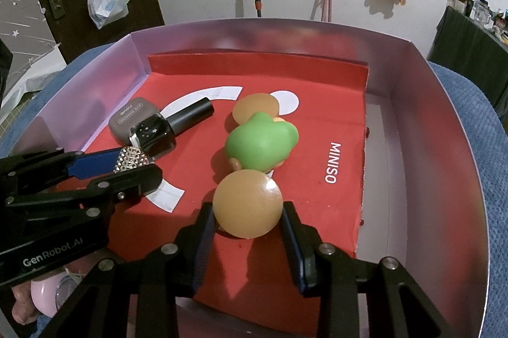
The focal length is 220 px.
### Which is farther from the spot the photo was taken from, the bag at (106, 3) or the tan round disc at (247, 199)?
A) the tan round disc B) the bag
B

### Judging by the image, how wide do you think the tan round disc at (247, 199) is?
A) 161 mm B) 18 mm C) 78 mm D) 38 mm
D

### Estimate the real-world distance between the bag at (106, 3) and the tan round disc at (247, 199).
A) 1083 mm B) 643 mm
A

